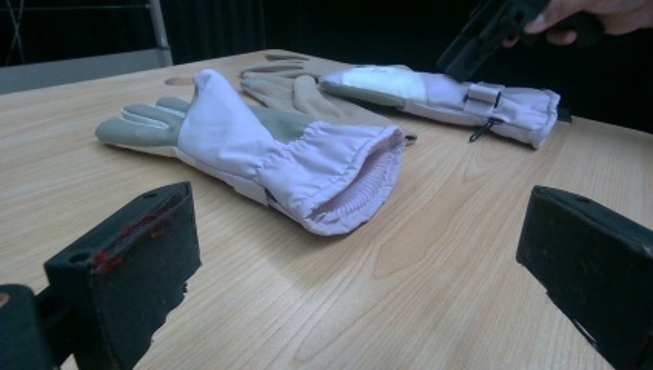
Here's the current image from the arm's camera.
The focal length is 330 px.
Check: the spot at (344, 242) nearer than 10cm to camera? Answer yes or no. No.
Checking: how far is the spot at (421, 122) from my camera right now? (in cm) It's about 35.5cm away.
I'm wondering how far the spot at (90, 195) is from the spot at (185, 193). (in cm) Estimated: 18.4cm.
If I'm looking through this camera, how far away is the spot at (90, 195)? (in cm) About 22.2cm from the camera.
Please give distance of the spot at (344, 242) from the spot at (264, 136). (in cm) They're about 8.7cm apart.
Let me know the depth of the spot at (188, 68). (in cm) Looks like 51.0cm.
